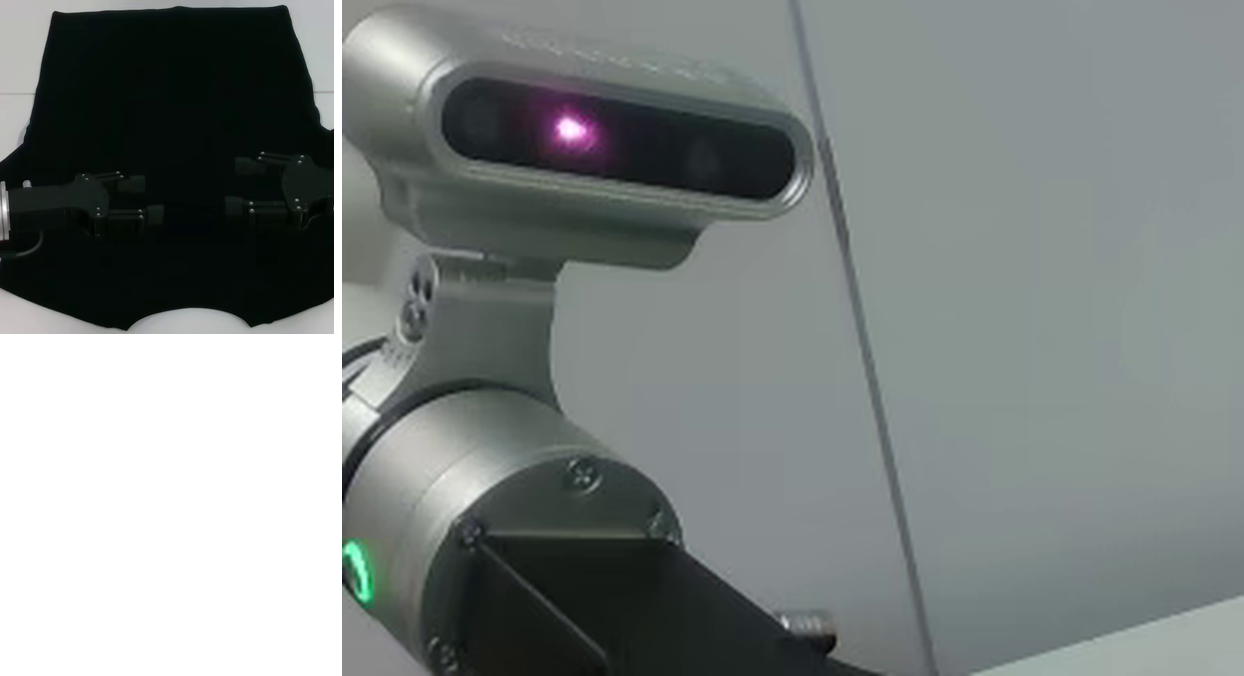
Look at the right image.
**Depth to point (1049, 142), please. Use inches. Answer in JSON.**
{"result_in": 33.5}

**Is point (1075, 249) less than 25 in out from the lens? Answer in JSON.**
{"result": false}

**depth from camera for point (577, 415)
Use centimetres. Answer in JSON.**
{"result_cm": 84.3}

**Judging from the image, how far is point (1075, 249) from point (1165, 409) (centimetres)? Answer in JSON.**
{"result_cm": 8.8}

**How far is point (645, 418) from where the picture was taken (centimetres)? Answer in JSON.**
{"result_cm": 84.7}

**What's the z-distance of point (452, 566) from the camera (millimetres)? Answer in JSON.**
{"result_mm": 370}

